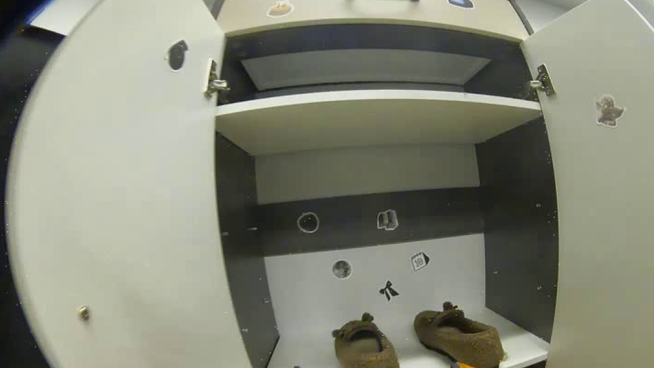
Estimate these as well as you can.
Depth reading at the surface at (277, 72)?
547 mm
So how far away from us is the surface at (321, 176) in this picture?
588 mm
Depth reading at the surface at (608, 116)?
219 mm
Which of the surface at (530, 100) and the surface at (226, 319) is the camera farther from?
the surface at (530, 100)
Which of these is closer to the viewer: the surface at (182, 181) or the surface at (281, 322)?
the surface at (182, 181)
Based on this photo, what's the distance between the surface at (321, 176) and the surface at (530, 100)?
416 mm
